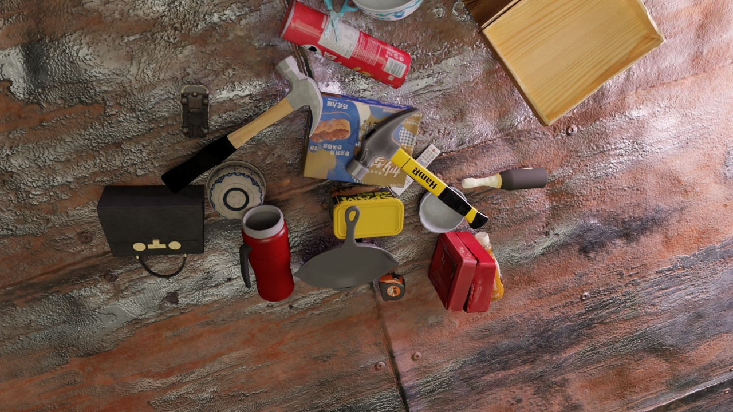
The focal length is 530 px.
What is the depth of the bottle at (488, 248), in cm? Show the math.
Edges: (481, 231), (499, 298)
Physical span ≈ 15.8 cm
Span in pixels = √((499 - 481)² + (298 - 231)²) = 69 px
Depth = focal length · physical span / span in pixels = 530 · 15.8 / 69 = 121.4 cm
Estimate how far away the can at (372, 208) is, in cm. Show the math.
Edges: (329, 212), (404, 212)
Physical span ≈ 14.8 cm
Span in pixels = 404 - 329 = 75 px
Depth = focal length · physical span / span in pixels = 530 · 14.8 / 75 = 104.6 cm
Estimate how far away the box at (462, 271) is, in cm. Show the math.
Edges: (466, 231), (466, 312)
Physical span ≈ 17.3 cm
Span in pixels = 312 - 231 = 81 px
Depth = focal length · physical span / span in pixels = 530 · 17.3 / 81 = 113.2 cm
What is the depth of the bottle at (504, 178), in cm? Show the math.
Edges: (461, 183), (547, 176)
Physical span ≈ 18.5 cm
Span in pixels = √((547 - 461)² + (183 - 176)²) = 86 px
Depth = focal length · physical span / span in pixels = 530 · 18.5 / 86 = 114.0 cm
